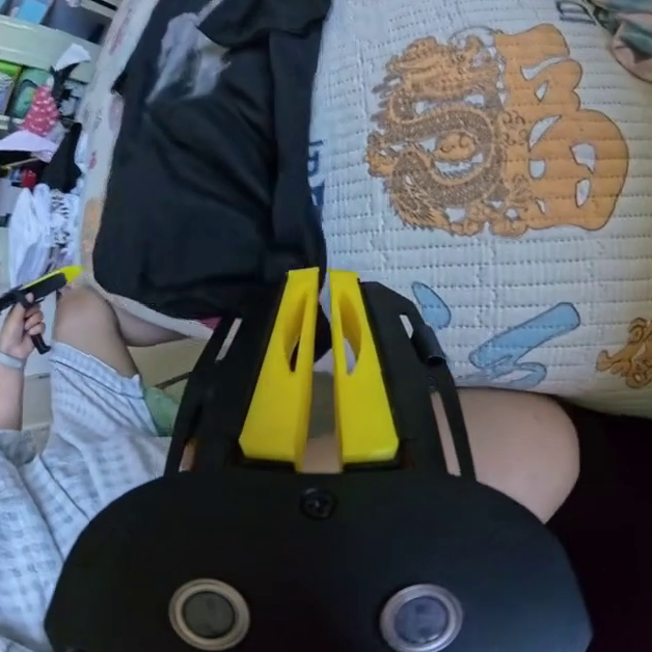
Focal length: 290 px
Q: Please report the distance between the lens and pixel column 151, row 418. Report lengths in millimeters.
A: 412 millimeters.
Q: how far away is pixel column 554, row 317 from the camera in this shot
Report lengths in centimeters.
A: 15 centimeters.
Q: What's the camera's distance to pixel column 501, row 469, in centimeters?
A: 15 centimeters.
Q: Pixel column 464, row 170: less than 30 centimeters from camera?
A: Yep.
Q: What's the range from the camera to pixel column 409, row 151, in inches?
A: 7 inches.
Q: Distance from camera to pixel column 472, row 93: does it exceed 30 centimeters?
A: Nope.
